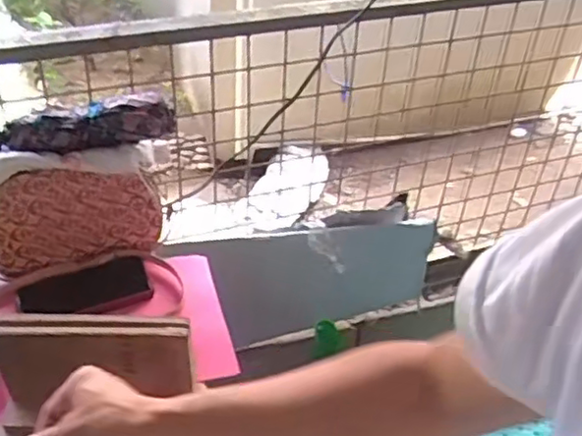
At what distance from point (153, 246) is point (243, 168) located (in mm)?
223

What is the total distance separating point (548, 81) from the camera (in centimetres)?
128.1

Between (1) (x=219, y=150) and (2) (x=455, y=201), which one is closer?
(1) (x=219, y=150)

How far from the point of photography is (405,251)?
1264 millimetres

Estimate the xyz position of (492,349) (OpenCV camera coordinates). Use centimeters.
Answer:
(9.5, 6.2, 31.7)

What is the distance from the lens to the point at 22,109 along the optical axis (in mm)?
853

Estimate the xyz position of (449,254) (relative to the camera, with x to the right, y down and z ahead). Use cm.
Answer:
(34.0, 7.9, 143.8)

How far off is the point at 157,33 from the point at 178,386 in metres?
0.448

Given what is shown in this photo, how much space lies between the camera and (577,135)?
143.6 centimetres

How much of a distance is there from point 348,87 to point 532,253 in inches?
30.35

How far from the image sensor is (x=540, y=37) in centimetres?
119.1

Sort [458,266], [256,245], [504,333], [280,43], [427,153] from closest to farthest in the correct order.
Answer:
[504,333] < [280,43] < [256,245] < [427,153] < [458,266]

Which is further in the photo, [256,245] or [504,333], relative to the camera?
[256,245]

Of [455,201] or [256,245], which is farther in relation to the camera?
[455,201]

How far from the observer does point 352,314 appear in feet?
4.320

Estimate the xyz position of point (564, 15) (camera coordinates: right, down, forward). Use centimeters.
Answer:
(48.1, -35.7, 119.0)

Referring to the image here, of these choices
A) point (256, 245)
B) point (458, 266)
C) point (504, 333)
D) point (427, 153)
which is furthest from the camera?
point (458, 266)

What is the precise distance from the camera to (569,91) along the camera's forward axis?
1.341 meters

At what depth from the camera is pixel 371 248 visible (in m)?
1.212

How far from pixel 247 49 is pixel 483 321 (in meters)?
0.705

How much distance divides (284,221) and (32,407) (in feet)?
1.802

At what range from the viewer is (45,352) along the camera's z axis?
2.145 ft

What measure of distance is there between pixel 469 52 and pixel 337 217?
0.357 metres
